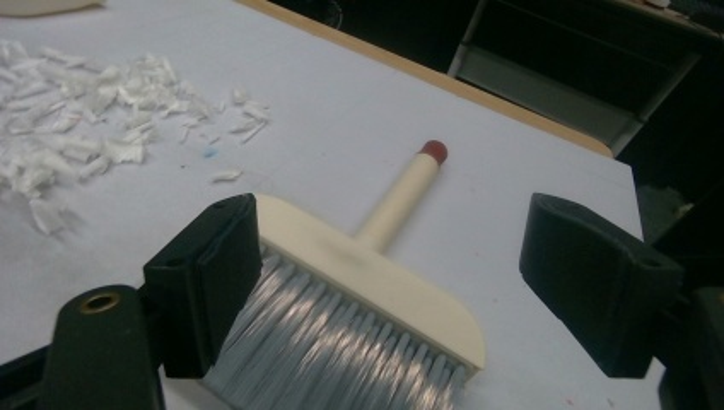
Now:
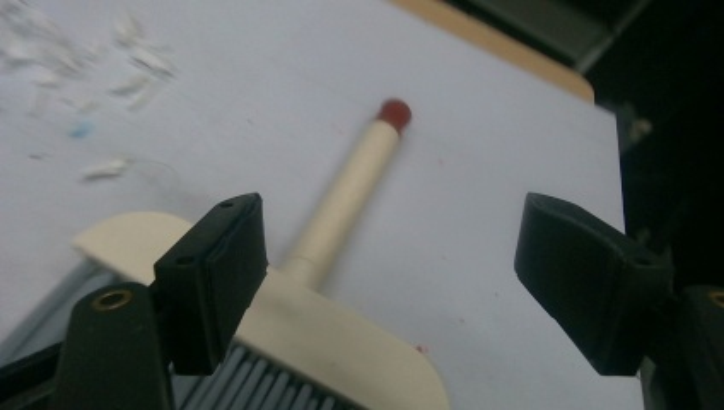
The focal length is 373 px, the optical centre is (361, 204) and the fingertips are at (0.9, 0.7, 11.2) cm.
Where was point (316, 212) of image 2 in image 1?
[375, 211]
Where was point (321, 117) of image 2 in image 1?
[377, 152]
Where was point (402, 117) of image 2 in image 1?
[440, 153]
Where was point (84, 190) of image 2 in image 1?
[212, 188]
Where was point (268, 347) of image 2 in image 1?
[344, 281]
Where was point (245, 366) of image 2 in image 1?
[325, 297]
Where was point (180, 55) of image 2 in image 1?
[275, 111]
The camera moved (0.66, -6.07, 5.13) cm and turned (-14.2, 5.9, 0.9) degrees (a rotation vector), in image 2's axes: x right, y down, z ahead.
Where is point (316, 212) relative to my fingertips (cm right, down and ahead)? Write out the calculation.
Same point in image 1: (375, 211)
Lens distortion: small
With the camera's turn undone = (375, 211) rotated by (14.2, -5.9, -0.9) degrees = (336, 117)
Shift in y = 117 - 212 = -95 px
Pixels from centre = 117 - 204 = -87 px
Depth = (focal length × move down - pixels from centre × move ahead) / shift = (373 × (-6.07) - (-87) × 5.13) / (-95) = (-2264.11 - (-446.31)) / (-95) = -1817.8 / (-95) = 19.1 cm
Right of the camera = (x - centre x) × depth / focal length = (316 - 361) × 19.1 / 373 = -2.3 cm
Down from the camera = (y - centre y) × depth / focal length = (212 - 204) × 19.1 / 373 = 0.4 cm
From the fingertips = (right, down, depth) - fingertips = (-2.3, 0.4, 19.1) - (0.9, 0.7, 11.2) = (-3.2, -0.3, 7.9) cm
Is that point where the fingertips would close? no
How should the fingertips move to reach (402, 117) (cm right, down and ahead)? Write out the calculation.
Same point in image 1: (440, 153)
Lens distortion: small
With the camera's turn undone = (440, 153) rotated by (14.2, -5.9, -0.9) degrees = (403, 54)
Shift in y = 54 - 117 = -63 px
Pixels from centre = 54 - 204 = -150 px
Depth = (focal length × move down - pixels from centre × move ahead) / shift = (373 × (-6.07) - (-150) × 5.13) / (-63) = (-2264.11 - (-769.5)) / (-63) = -1494.61 / (-63) = 23.7 cm
Right of the camera = (x - centre x) × depth / focal length = (402 - 361) × 23.7 / 373 = 2.6 cm
Down from the camera = (y - centre y) × depth / focal length = (117 - 204) × 23.7 / 373 = -5.5 cm
From the fingertips = (right, down, depth) - fingertips = (2.6, -5.5, 23.7) - (0.9, 0.7, 11.2) = (1.7, -6.2, 12.5) cm
Is that point where the fingertips would close? no
